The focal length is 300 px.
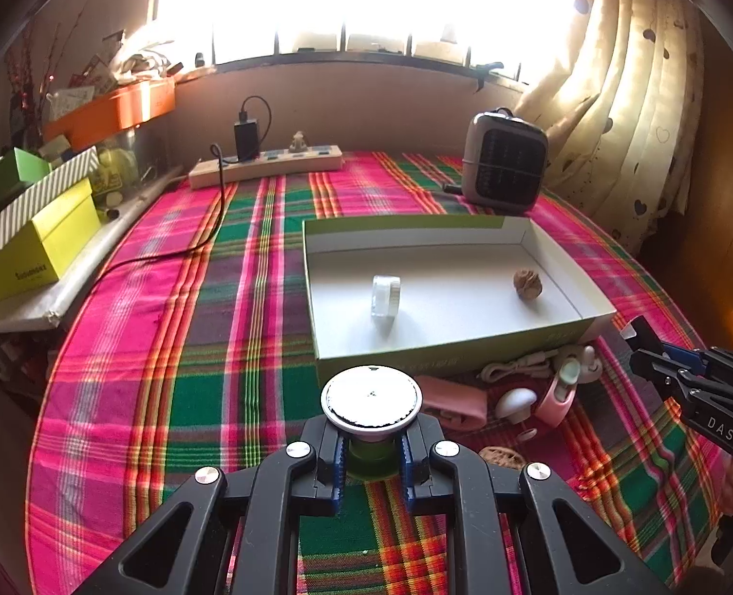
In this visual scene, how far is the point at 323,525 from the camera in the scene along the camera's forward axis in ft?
0.366

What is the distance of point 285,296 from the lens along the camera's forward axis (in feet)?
0.741

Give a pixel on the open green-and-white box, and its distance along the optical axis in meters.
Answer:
(448, 347), 0.153 meters

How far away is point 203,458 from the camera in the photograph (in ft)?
0.425

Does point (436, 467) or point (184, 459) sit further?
point (184, 459)

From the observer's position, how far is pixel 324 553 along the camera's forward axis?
0.100m

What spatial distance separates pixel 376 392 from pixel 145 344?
0.624 ft

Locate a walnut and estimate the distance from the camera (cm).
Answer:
[526, 285], 22.3 cm

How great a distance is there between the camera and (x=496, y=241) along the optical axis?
0.974 ft

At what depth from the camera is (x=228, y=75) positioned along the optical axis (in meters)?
0.446

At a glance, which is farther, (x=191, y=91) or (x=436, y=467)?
(x=191, y=91)

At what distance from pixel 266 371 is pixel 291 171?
1.187 ft

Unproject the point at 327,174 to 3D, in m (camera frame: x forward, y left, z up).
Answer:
(0.429, 0.059, 0.188)

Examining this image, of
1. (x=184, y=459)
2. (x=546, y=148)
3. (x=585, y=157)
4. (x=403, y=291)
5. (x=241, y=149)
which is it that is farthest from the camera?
(x=585, y=157)

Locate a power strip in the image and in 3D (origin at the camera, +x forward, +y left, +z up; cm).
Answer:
(268,165), at (42.1, 15.2, 20.8)

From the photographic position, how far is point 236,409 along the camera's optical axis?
0.155 meters

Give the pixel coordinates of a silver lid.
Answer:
(371,396)

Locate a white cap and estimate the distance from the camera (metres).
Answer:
[385, 295], 0.194 metres

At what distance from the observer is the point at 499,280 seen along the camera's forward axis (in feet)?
0.834

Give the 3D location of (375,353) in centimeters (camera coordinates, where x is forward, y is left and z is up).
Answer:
(14.4, -0.4, -2.7)

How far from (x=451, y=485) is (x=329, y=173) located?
0.444 meters

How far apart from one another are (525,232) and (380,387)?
27.9 cm
